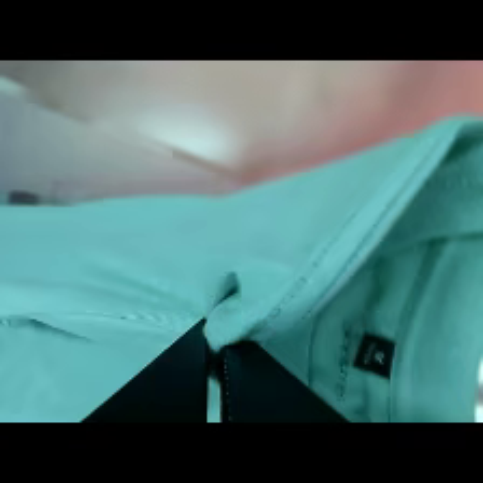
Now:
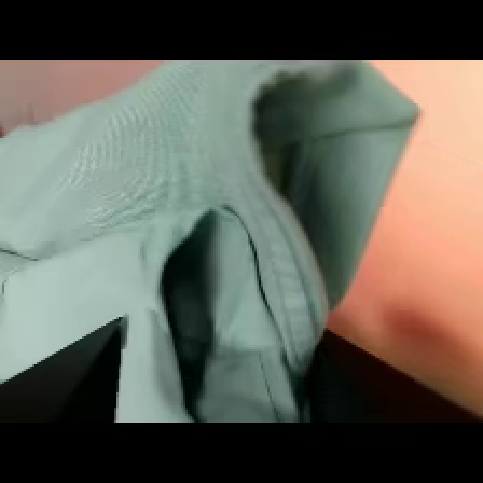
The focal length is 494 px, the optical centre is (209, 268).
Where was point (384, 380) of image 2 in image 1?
on the gripper
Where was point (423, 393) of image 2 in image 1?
on the gripper
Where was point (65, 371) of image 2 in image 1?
on the gripper
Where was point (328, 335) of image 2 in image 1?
on the gripper
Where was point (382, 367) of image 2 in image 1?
on the gripper
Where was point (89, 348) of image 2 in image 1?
on the gripper
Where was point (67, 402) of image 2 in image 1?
on the gripper
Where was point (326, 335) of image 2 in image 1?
on the gripper
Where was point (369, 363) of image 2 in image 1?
on the gripper
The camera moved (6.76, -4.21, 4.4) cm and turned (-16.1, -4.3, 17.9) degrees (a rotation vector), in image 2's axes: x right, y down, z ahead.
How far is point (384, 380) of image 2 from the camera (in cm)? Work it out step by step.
In image 1: it moves with the camera, so can't triangulate
Depth ~ 12.0 cm
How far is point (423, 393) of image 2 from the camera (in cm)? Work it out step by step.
In image 1: it moves with the camera, so can't triangulate
Depth ~ 11.4 cm
